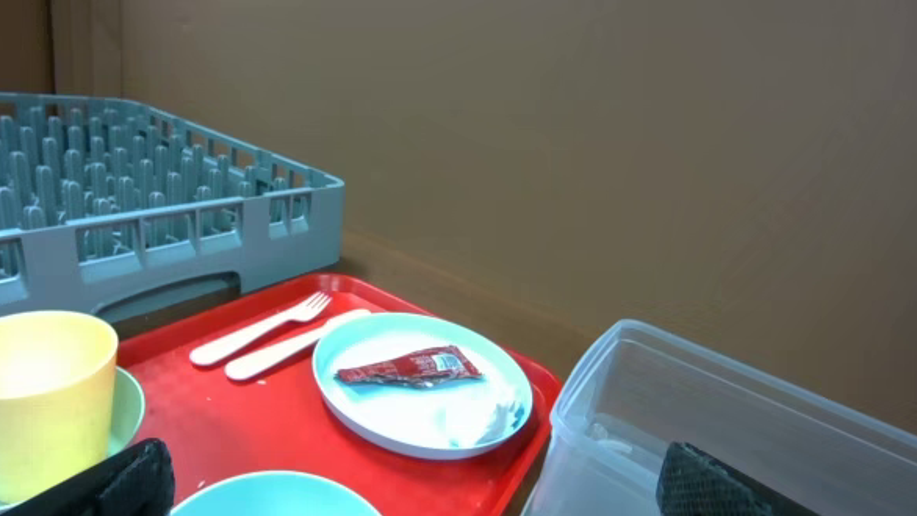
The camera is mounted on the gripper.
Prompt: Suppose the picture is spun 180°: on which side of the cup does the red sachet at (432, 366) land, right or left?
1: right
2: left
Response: 2

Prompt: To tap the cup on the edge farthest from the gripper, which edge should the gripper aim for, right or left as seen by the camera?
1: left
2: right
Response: 1

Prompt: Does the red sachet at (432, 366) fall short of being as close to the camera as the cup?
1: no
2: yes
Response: 2

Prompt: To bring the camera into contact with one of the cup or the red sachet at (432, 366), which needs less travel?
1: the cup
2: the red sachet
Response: 1

